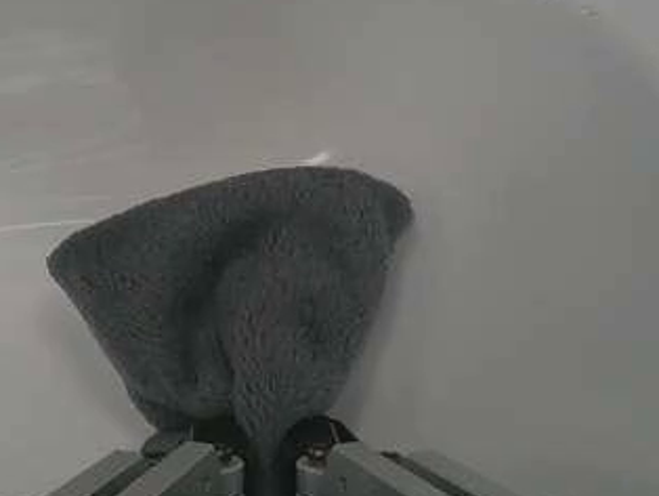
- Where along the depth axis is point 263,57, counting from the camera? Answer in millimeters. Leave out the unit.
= 242
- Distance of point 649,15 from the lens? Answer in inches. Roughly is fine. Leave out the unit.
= 9
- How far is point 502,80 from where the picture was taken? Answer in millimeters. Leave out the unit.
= 226
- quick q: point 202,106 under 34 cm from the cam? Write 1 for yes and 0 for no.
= 1
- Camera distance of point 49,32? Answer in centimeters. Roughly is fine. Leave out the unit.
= 24
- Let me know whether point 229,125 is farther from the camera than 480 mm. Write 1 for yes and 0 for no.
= 0
